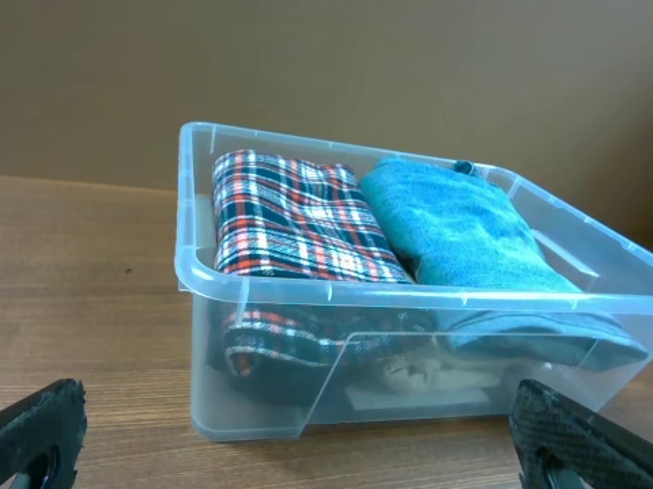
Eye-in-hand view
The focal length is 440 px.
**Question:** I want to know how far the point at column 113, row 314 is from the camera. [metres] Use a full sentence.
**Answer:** The image puts the point at column 113, row 314 at a depth of 0.359 metres.

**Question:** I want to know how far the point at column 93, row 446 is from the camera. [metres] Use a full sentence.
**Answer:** The image puts the point at column 93, row 446 at a depth of 0.256 metres.

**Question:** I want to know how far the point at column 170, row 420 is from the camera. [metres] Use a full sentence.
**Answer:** The image puts the point at column 170, row 420 at a depth of 0.285 metres.

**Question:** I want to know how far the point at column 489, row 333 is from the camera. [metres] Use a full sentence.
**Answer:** The image puts the point at column 489, row 333 at a depth of 0.281 metres.

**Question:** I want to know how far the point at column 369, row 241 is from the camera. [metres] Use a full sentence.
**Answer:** The image puts the point at column 369, row 241 at a depth of 0.340 metres.

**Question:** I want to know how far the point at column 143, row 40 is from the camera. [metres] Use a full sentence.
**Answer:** The image puts the point at column 143, row 40 at a depth of 0.490 metres.

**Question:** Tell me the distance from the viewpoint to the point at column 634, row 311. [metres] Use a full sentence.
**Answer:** Judging by eye, the point at column 634, row 311 is 0.297 metres from the camera.

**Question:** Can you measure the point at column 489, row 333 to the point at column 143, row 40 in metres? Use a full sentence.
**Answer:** distance from the point at column 489, row 333 to the point at column 143, row 40 is roughly 0.473 metres

